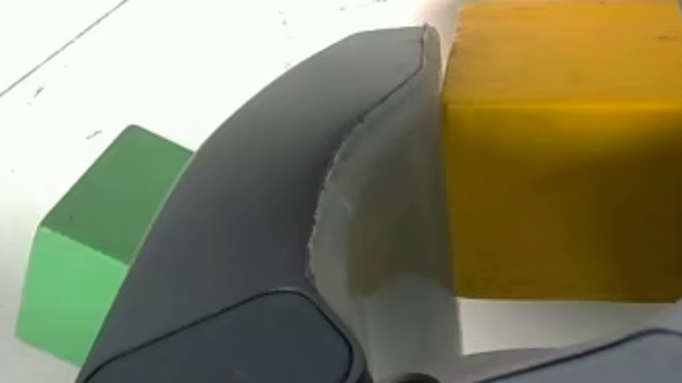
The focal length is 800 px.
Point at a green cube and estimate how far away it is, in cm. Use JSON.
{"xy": [95, 246], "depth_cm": 16.4}
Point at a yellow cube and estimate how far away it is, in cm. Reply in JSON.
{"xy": [570, 146], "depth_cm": 11.5}
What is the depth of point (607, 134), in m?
0.113
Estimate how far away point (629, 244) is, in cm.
12.1
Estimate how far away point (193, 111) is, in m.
0.192
